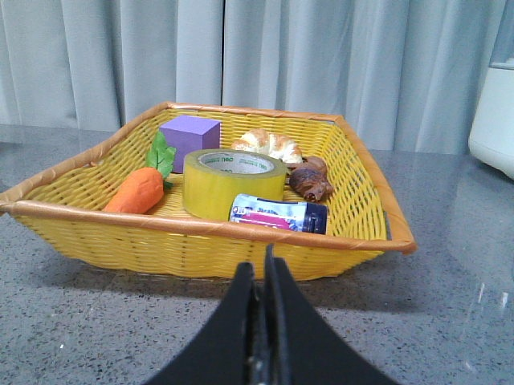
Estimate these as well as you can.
lateral gap to the tape - 2.5 centimetres to the left
the small packet from gripper fingertips - 19.9 centimetres
the toy carrot/the purple cube closer to jaws - the toy carrot
sideways move to the green leaf - 11.4 centimetres to the left
left or right the tan croissant - right
